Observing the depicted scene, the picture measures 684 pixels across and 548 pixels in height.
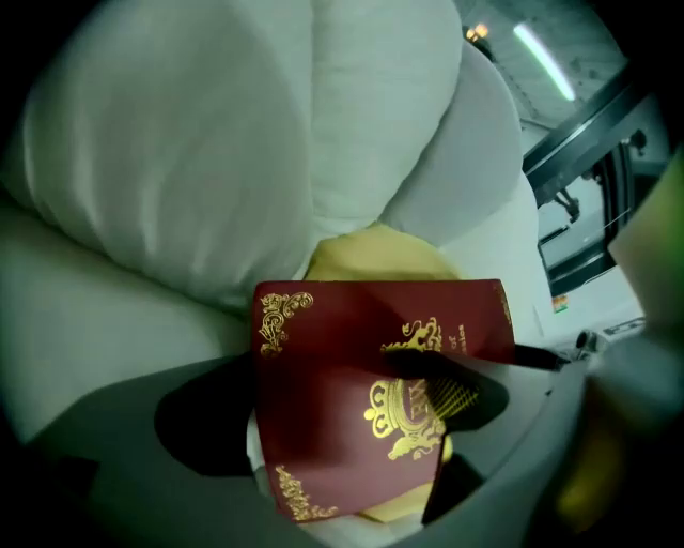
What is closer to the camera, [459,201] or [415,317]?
[415,317]

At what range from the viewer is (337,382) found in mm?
82

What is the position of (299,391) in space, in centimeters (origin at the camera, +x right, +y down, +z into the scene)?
(-2.3, 6.4, 7.7)

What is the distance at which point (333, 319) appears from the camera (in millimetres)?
94

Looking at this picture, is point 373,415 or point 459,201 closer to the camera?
point 373,415

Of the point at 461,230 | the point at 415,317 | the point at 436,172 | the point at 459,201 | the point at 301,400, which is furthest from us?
the point at 461,230

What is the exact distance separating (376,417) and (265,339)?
0.269ft

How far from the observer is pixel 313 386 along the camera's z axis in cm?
7.9

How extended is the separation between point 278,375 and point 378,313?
0.070 metres

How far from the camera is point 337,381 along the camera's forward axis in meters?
0.082

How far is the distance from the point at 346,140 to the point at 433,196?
0.430 ft

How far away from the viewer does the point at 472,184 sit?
162 mm

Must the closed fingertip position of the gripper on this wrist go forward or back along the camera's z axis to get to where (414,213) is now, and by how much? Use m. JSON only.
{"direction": "forward", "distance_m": 0.078}

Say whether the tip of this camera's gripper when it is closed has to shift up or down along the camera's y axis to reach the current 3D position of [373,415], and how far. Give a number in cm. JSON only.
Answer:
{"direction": "down", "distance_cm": 3.0}

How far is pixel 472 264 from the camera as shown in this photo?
230mm

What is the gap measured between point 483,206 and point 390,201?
0.159 metres

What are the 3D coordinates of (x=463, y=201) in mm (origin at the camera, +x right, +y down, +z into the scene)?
(170, -104, 178)

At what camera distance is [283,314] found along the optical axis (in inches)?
3.63

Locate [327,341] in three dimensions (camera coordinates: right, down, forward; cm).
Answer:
(-0.7, 3.8, 9.0)

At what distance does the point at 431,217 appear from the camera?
19.2 cm

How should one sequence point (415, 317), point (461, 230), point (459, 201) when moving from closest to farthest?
1. point (415, 317)
2. point (459, 201)
3. point (461, 230)

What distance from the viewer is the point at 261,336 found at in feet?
0.286

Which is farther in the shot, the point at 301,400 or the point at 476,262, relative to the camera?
the point at 476,262

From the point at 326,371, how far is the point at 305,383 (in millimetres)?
14

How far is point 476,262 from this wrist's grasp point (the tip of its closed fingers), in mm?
266

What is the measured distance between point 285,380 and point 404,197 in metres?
0.209

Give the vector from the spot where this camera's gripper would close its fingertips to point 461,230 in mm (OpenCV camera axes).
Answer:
(182, -126, 102)
